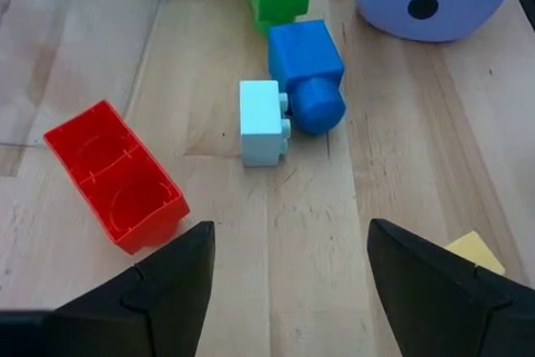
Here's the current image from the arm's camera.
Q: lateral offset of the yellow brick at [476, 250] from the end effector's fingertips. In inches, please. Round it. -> 3 in to the right
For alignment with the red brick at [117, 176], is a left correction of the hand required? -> yes
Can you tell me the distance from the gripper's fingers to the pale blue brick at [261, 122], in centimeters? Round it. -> about 7 cm
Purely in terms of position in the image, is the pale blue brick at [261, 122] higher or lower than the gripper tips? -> higher
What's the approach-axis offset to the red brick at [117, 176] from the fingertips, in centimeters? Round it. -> about 5 cm
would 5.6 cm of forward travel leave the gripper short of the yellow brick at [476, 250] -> no
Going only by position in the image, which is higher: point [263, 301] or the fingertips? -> the fingertips
